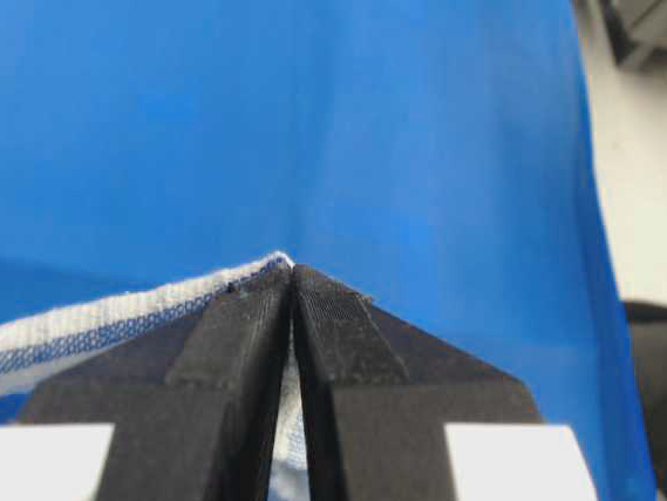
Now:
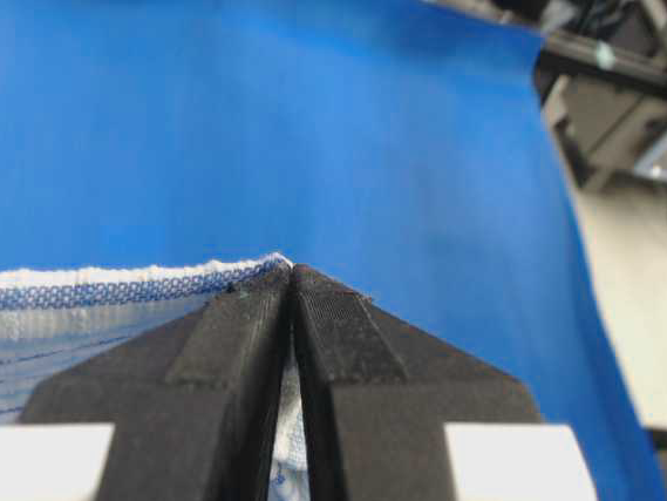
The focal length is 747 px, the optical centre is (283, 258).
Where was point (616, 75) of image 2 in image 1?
out of view
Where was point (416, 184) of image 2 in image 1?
[435, 62]
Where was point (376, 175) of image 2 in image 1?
[398, 51]
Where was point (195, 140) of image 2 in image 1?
[226, 12]
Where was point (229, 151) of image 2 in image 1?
[258, 25]
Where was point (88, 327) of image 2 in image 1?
moved
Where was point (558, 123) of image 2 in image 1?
out of view
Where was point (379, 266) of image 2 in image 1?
[393, 139]
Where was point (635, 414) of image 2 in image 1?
moved
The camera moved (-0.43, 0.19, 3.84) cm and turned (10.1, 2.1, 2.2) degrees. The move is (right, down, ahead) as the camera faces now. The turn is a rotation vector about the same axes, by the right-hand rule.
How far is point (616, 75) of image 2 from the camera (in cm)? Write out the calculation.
Same point in image 1: out of view, so can't triangulate
Estimated depth ~ 57.4 cm
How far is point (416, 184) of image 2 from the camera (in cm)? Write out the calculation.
Same point in image 1: (435, 62)
Lens distortion: small
Without the rotation = (435, 62) rotated by (-10.1, -2.1, -2.2) degrees = (398, 194)
Parallax in x = 398 - 416 = -18 px
Pixels from centre = 398 - 283 = 115 px
Depth = (focal length * move right - pixels from centre * move ahead) / parallax = (747 * (-0.43) - 115 * 3.84) / (-18) = (-321.21 - 441.6) / (-18) = -762.81 / (-18) = 42.4 cm
